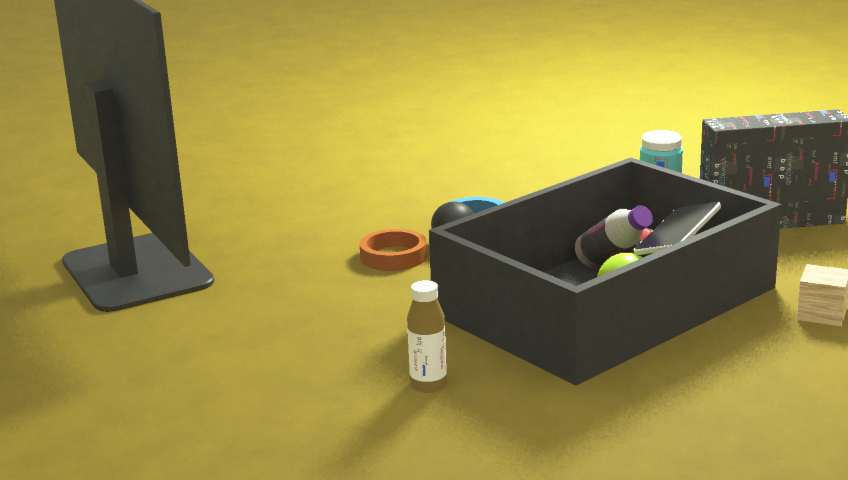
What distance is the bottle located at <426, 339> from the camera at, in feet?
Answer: 4.9
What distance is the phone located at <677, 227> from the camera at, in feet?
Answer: 5.6
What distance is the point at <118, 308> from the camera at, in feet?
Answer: 5.8
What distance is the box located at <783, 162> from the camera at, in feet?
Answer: 6.2
